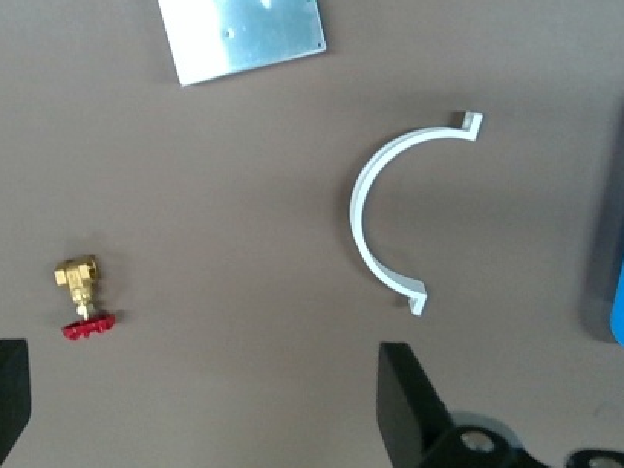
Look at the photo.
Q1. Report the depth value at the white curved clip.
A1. Approximately 561 mm.

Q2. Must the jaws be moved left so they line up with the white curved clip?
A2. No.

